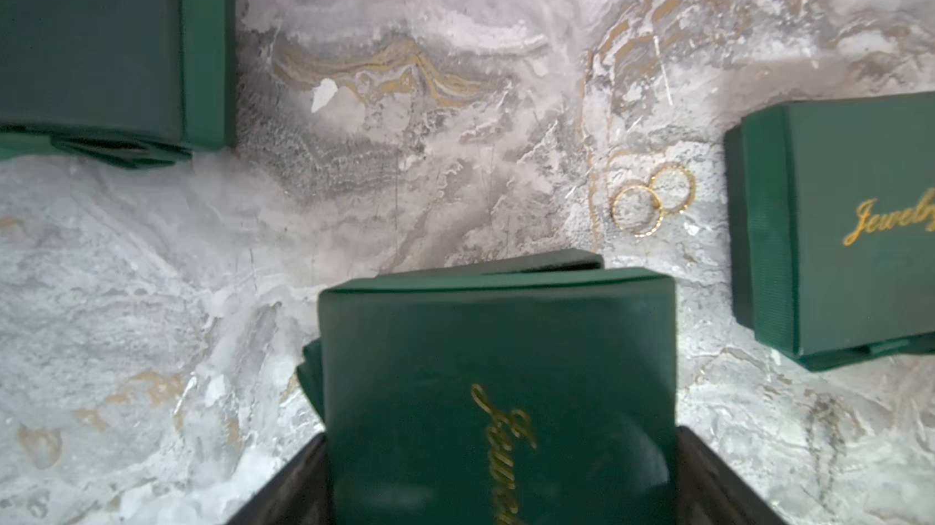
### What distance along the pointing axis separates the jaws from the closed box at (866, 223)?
About 5.6 centimetres along the axis.

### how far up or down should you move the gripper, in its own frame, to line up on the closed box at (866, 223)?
You'd move 3.2 centimetres up.

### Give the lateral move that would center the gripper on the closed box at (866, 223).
12.7 centimetres to the right, roughly.

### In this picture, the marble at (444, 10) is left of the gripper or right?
Left.

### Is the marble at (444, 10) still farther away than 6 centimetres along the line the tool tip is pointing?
yes

